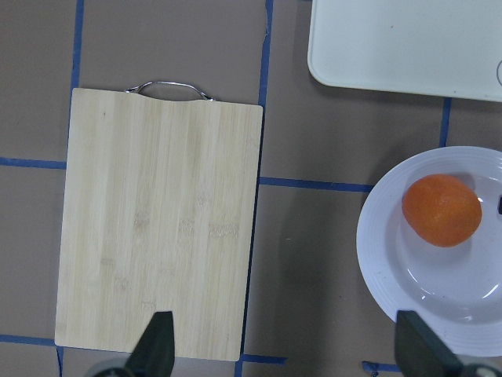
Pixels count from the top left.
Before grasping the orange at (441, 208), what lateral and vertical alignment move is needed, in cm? right: 20.6, up: 0.8
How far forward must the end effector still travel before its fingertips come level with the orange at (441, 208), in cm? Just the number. 26.2
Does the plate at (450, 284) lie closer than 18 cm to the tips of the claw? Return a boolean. false
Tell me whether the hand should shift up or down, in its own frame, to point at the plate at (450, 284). down
